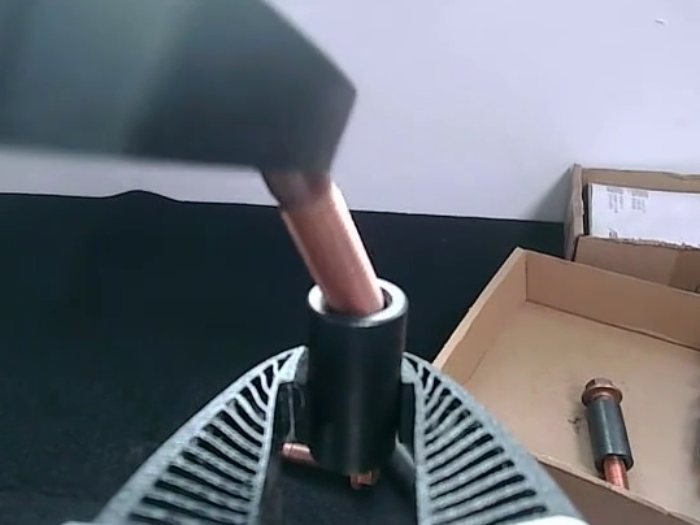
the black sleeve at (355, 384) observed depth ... 4.6 in
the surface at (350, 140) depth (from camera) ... 19.2 in
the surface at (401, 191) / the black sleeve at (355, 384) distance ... 15.7 in
